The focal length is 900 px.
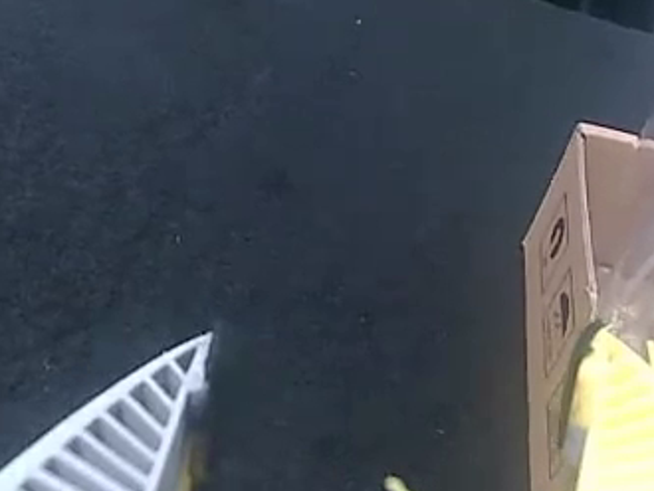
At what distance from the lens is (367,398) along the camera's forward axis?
0.257 m

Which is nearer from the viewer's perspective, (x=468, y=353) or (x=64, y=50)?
(x=468, y=353)

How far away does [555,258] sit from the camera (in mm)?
268

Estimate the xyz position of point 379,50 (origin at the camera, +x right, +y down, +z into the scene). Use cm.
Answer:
(2.2, -8.3, 38.2)

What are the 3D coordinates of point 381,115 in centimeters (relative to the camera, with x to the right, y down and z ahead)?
(2.1, -5.1, 35.0)

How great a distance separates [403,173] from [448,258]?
43mm

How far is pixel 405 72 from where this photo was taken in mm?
373

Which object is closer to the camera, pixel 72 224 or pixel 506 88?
pixel 72 224

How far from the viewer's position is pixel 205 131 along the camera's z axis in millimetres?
325

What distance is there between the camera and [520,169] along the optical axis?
1.126 feet

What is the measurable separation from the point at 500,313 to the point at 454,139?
0.282 feet

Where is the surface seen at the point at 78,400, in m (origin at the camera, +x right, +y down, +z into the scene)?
(-0.065, 0.041, 0.239)

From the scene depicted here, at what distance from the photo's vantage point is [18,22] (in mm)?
349

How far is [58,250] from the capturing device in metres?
0.274

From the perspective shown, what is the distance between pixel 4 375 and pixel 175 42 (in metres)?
0.167

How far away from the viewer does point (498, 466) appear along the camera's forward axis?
250mm

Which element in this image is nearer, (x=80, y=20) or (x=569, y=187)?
(x=569, y=187)

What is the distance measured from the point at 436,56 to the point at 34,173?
180mm

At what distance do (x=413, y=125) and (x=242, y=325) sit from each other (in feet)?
0.403

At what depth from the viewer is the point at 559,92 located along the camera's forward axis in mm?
385

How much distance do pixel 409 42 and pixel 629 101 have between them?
9.8cm
